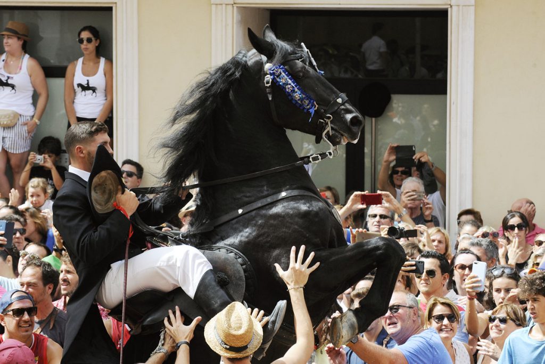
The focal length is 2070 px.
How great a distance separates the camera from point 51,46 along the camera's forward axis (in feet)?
93.1

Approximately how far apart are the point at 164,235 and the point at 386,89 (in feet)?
52.3

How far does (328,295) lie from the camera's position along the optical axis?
13117 mm

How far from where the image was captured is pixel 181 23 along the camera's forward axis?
2609 cm

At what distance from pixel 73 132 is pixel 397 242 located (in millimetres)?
2228

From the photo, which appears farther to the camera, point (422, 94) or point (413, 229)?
point (422, 94)

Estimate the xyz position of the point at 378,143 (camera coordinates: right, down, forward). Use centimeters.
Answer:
(149, -54, 2920)

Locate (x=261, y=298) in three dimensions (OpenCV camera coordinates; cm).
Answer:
(-7, 73, 1301)

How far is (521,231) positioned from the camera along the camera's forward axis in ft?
71.8

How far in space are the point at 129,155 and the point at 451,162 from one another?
3998 millimetres

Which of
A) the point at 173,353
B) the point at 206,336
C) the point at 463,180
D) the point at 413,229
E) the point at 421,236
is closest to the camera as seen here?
the point at 206,336

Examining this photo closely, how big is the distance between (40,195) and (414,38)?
7.31 metres

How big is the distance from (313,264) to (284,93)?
3.97 ft

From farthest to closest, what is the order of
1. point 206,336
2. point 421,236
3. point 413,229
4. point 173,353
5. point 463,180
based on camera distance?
point 463,180 > point 421,236 > point 413,229 > point 173,353 > point 206,336

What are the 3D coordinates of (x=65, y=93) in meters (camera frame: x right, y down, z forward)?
(-2.69, -1.15, 26.97)

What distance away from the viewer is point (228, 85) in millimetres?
13547

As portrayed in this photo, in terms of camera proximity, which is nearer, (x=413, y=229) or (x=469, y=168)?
(x=413, y=229)

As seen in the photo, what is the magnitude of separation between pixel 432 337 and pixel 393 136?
48.4 ft

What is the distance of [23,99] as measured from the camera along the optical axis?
26875 millimetres

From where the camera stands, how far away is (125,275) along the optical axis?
40.3ft

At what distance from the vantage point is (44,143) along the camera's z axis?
27.0 metres

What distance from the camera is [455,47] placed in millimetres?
25656

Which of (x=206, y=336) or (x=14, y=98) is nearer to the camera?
(x=206, y=336)
